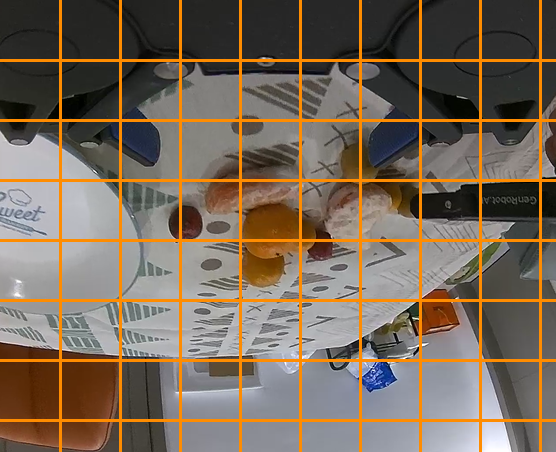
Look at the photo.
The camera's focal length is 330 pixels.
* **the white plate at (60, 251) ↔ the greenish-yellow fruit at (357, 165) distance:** 9 inches
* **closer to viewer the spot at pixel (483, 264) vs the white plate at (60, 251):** the white plate at (60, 251)
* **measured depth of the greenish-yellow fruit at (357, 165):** 8 inches
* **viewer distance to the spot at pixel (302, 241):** 10 inches
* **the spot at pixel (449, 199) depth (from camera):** 7 inches
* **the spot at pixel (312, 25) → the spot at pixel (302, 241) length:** 9 inches
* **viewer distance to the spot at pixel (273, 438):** 58 inches
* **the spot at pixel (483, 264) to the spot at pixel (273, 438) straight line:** 82 inches
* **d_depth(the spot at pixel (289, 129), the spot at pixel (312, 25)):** 6 inches
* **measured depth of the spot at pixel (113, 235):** 8 inches
